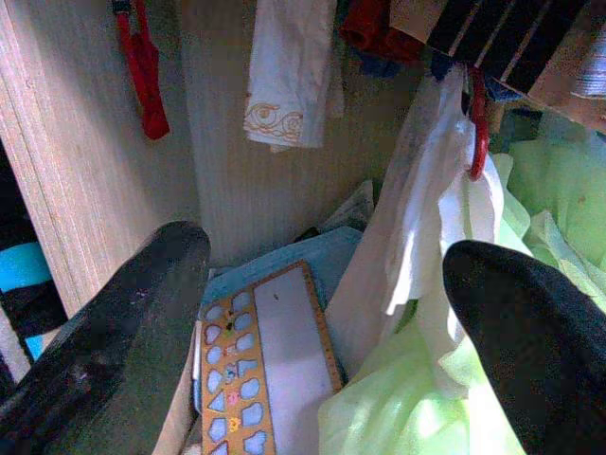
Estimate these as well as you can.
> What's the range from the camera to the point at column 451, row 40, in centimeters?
24 centimeters
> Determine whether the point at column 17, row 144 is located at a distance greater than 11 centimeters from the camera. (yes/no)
yes
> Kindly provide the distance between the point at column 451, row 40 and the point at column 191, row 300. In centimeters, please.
23 centimeters
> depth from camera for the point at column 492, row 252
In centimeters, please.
9 centimeters
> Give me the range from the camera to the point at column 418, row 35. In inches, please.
10 inches
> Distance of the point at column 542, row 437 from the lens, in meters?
0.07 meters
